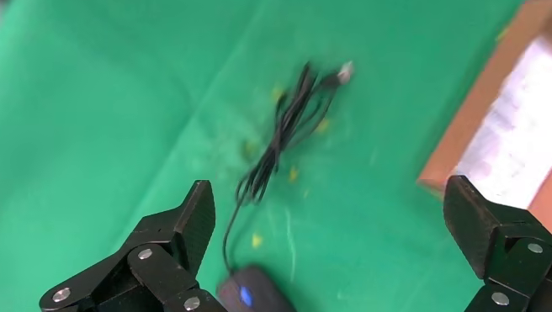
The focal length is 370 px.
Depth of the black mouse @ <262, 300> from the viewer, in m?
approx. 0.367 meters
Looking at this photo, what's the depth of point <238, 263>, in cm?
approx. 36.5 centimeters
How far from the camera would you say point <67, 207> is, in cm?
approx. 32.2 centimeters
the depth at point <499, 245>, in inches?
approx. 4.1 inches
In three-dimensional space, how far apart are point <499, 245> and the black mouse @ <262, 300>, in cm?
approx. 30.0 centimeters
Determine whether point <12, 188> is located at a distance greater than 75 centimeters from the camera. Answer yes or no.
no
